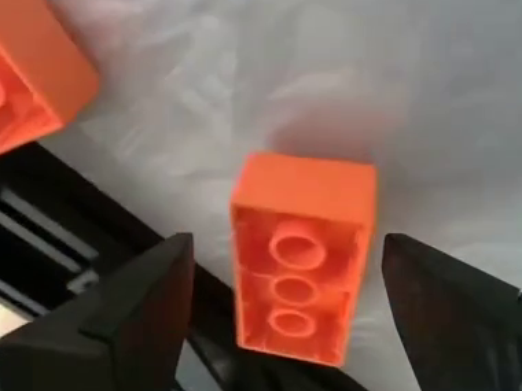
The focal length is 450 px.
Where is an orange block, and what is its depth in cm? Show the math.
Position in the image: (302, 257)
Endpoints: (235, 252), (364, 266)
Span in pixels = sqrt((364 - 235)^2 + (266 - 252)^2) = 130 px
Actual span ≈ 3.2 cm
Distance = focal length * actual span / span in pixels = 450 * 3.2 / 130 = 11.1 cm
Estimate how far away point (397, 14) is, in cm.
9.5
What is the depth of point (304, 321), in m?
0.129
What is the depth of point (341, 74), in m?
0.107
